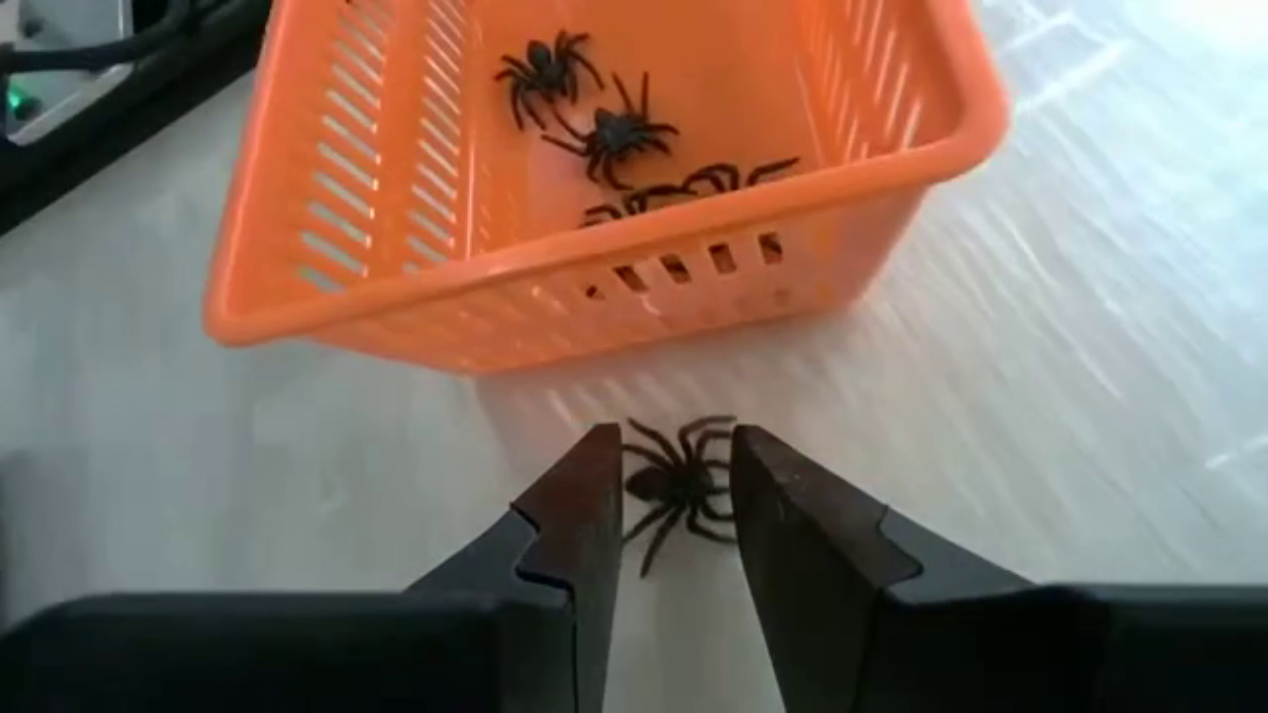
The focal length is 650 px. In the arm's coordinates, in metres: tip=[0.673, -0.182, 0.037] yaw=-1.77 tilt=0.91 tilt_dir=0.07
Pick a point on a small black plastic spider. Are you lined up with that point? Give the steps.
Small black plastic spider: at (680, 482)
Where the gripper would land, going straight down: (710, 490)
Error right in the image ≈ -0.005 m
Error up in the image ≈ 0.002 m
Image right, in the arm's axes = (cos(yaw), sin(yaw)) = (cos(-1.77), sin(-1.77)) = (-0.198, -0.980)
Image up, in the arm's axes = (-sin(yaw), cos(yaw)) = (0.980, -0.198)
Move = error right × image right + error up × image up = -0.005 × (-0.198, -0.980) + 0.002 × (0.980, -0.198) = (0.003, 0.005) m
Goal = tip + move = (0.673, -0.182) + (0.003, 0.005) = (0.676, -0.177) m
Length of the move = √(0.003² + 0.005²) = 0.006 m
Lined up (within 0.02 m)? 0.006 < 0.02, so yes
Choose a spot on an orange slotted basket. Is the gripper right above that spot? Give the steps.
Orange slotted basket: at (593, 298)
Where the gripper would land, going straight down: (710, 490)
Error right in the image ≈ -0.008 m
Error up in the image ≈ 0.021 m
Image right, in the arm's axes = (cos(yaw), sin(yaw)) = (cos(-1.77), sin(-1.77)) = (-0.198, -0.980)
Image up, in the arm's axes = (-sin(yaw), cos(yaw)) = (0.980, -0.198)
Move = error right × image right + error up × image up = -0.008 × (-0.198, -0.980) + 0.021 × (0.980, -0.198) = (0.022, 0.004) m
Goal = tip + move = (0.673, -0.182) + (0.022, 0.004) = (0.695, -0.178) m
Length of the move = √(0.022² + 0.004²) = 0.022 m
Lined up (within 0.02 m)? 0.022 ≥ 0.02, so no
